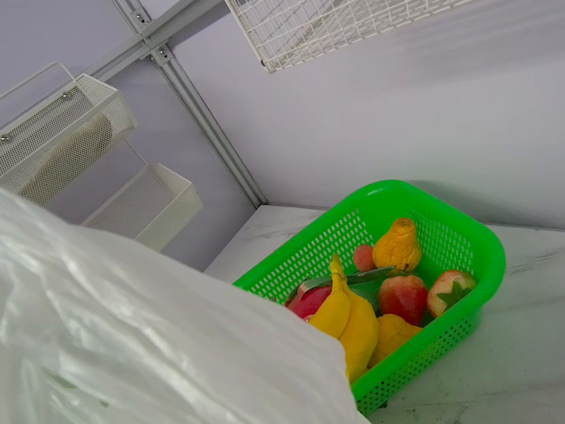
<question>I want a half-size crop that excludes the yellow fruit near (398, 247). Which half do I discard, right or left? Format: JSON</question>
<answer>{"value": "right"}</answer>
<question>What sign is the yellow fruit near (398, 247)'s horizontal offset from centre if rightward counts as positive, positive or negative? Format: JSON</question>
<answer>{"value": "positive"}</answer>
